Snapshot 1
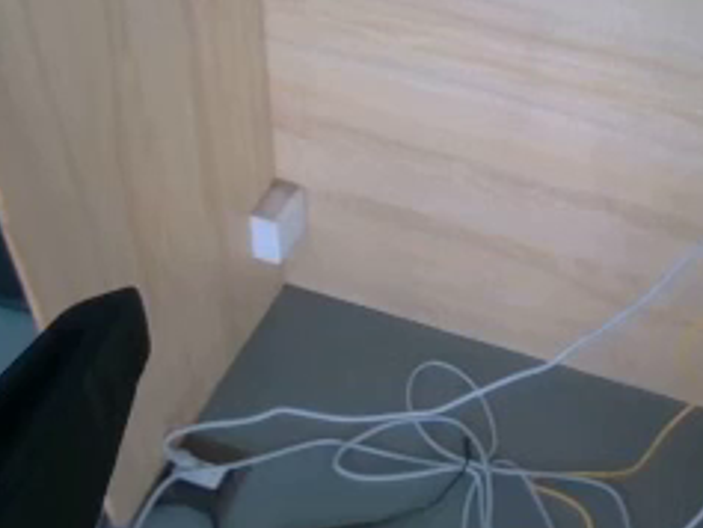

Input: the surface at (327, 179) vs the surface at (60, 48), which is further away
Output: The surface at (327, 179).
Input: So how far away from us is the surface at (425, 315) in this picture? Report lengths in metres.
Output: Roughly 1.44 m.
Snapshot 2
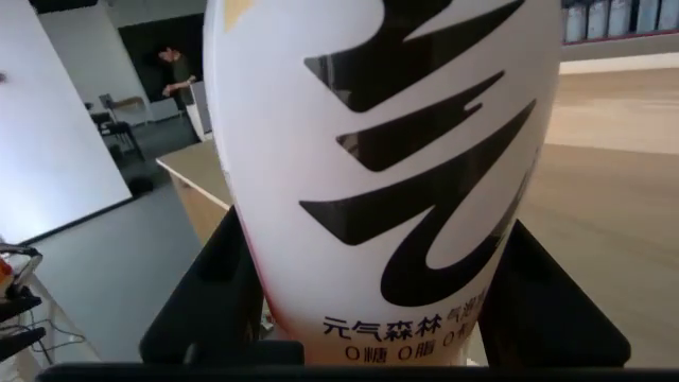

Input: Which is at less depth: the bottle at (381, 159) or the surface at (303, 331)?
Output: The bottle at (381, 159).
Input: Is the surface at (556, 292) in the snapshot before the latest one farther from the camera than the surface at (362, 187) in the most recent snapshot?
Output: Yep.
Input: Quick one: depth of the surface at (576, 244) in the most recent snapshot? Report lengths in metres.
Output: Roughly 0.41 m.
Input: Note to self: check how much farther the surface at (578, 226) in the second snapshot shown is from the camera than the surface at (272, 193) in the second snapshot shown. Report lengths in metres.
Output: Roughly 0.37 m.
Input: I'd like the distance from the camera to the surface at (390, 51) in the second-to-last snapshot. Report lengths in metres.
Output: Roughly 1.17 m.
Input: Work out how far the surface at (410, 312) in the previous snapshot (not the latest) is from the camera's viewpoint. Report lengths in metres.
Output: Roughly 1.45 m.
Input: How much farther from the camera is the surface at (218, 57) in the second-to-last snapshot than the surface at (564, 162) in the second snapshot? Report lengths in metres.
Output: 0.55 m.
